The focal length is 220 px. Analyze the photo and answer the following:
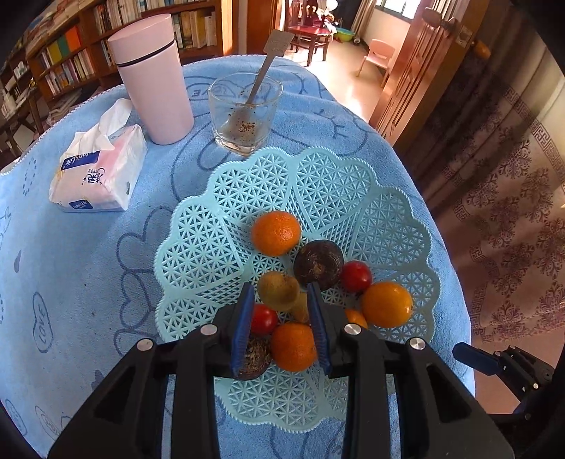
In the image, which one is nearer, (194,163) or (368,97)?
(194,163)

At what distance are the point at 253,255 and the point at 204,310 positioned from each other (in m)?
0.065

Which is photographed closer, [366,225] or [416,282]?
[416,282]

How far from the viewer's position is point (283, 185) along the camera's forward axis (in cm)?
18.8

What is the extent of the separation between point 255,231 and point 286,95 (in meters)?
0.216

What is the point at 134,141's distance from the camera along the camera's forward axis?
18.6 cm

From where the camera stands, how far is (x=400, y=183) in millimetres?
213

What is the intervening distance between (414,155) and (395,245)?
89.7 centimetres

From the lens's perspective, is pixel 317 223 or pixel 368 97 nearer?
pixel 317 223

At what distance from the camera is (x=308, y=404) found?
0.397ft

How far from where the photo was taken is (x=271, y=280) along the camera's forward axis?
6.47 inches

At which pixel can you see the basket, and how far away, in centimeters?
(317, 183), 18.9 centimeters

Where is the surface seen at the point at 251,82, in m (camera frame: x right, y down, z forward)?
(-0.034, -0.176, 0.208)

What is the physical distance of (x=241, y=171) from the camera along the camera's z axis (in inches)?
6.59

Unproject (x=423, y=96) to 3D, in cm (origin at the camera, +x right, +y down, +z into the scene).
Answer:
(34.5, -32.9, 36.3)

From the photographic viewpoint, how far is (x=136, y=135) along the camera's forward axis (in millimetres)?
187

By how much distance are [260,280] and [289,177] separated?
91mm

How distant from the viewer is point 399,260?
0.171 meters
